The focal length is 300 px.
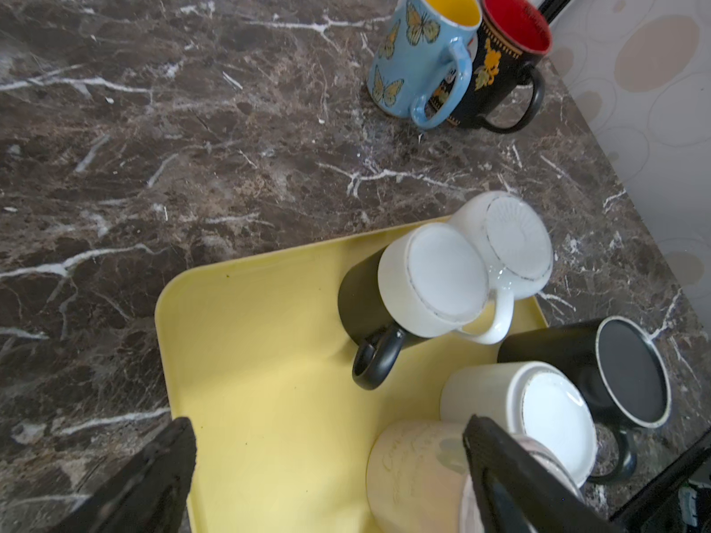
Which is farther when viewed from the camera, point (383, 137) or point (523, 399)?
point (383, 137)

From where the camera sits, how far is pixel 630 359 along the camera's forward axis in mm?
259

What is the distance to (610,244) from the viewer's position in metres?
0.488

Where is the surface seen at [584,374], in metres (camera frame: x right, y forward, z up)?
(0.180, 0.251, -0.080)

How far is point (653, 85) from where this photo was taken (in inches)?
22.46

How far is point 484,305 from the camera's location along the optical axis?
0.690ft

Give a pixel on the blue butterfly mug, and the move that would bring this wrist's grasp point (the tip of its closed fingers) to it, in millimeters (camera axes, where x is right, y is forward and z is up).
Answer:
(416, 61), offset (73, 236, 259)

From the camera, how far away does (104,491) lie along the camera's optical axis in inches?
2.39

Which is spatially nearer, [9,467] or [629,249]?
[9,467]

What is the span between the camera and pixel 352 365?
10.52 inches

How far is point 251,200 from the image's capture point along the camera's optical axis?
0.282 m

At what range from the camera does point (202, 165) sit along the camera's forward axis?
0.274 meters

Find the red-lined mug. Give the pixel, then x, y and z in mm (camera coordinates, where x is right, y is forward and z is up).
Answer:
[505,61], at (170, 357, 220)

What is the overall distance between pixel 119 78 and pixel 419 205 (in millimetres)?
332

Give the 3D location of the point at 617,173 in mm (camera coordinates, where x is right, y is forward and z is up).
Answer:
(509, 627, 171)

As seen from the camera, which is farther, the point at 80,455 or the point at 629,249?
the point at 629,249

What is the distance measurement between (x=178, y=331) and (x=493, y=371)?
0.256 meters

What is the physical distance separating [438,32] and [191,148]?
0.266m

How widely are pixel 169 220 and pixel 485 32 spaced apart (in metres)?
0.384
